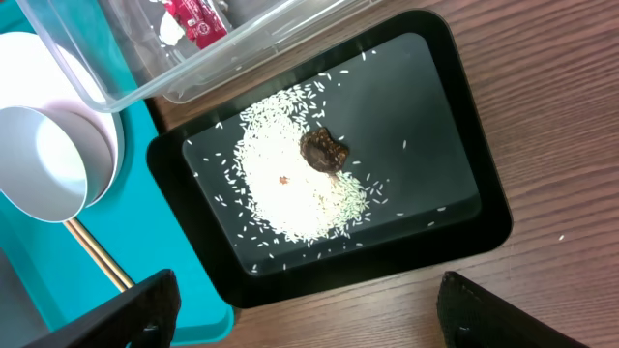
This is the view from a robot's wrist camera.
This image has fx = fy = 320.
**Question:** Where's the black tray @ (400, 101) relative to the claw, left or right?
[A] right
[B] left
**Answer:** A

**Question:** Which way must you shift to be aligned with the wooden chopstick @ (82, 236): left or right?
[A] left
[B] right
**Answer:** A

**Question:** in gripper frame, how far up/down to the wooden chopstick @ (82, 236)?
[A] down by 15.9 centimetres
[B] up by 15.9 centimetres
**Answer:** A

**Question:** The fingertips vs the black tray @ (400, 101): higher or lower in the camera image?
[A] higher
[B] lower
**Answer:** B

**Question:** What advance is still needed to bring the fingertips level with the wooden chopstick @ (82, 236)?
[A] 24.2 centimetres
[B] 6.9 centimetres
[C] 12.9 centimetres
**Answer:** A

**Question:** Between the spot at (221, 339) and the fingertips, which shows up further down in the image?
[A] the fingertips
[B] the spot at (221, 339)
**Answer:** B

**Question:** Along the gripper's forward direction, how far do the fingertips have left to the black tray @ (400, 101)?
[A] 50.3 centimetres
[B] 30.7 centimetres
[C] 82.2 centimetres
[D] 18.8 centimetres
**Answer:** D

